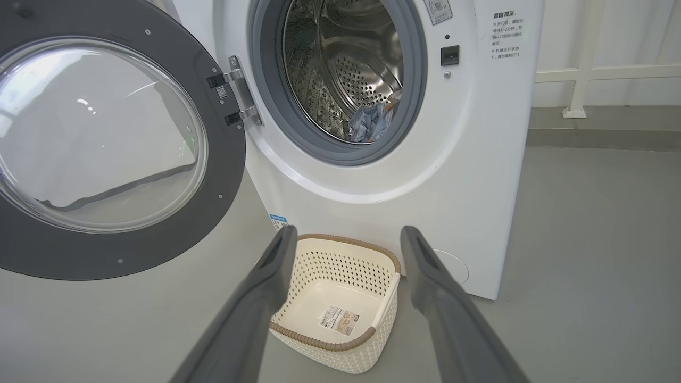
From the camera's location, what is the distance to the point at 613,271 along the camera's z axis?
49.7 centimetres

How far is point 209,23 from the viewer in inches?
17.80

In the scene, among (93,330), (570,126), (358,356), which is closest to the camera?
(358,356)

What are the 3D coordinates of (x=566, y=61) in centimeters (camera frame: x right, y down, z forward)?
(77.1, -44.2, 84.9)

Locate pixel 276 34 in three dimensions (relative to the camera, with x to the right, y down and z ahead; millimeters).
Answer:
(-113, -287, 469)

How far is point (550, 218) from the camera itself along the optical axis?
0.66m

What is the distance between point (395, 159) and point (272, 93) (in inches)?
10.58

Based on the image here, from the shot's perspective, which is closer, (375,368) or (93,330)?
(375,368)

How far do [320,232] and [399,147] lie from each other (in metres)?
0.32

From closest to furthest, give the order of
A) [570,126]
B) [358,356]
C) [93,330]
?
[358,356] < [93,330] < [570,126]

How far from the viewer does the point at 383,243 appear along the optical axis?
1.814 feet

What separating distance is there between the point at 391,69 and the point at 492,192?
43.5 centimetres

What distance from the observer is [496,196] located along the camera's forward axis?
370 mm

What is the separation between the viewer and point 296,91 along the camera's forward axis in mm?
562

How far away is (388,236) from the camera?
1.756 feet

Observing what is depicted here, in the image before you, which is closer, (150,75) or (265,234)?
(150,75)

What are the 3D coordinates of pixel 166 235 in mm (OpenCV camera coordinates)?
(-312, 80, 469)

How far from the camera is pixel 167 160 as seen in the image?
0.44 meters

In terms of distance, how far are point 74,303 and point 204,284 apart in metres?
0.44

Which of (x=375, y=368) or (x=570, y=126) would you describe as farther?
(x=570, y=126)

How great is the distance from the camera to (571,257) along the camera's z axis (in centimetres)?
54.7

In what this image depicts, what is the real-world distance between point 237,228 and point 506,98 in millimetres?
881

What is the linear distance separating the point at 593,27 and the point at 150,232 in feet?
4.23
